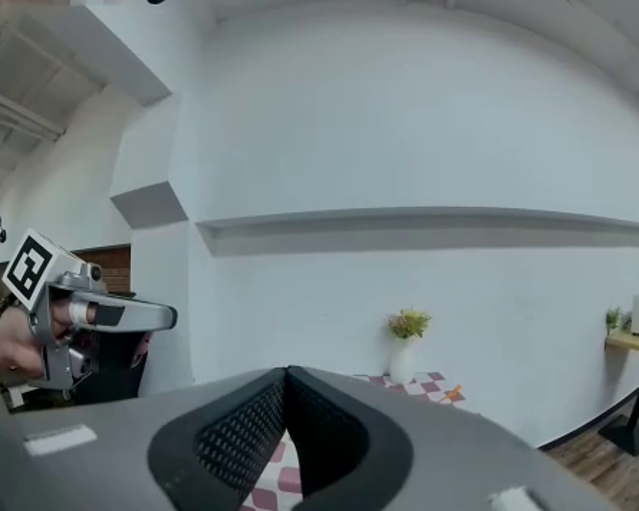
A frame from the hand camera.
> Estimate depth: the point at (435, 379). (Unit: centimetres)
approximately 82.1 cm
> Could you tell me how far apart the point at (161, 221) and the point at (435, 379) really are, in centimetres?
approximately 144.9 cm
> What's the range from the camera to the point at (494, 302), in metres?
approximately 0.909 m
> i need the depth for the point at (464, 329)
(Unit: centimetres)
approximately 90.9 cm
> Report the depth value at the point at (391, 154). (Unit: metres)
approximately 0.853 m
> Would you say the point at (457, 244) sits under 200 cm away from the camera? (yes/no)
yes
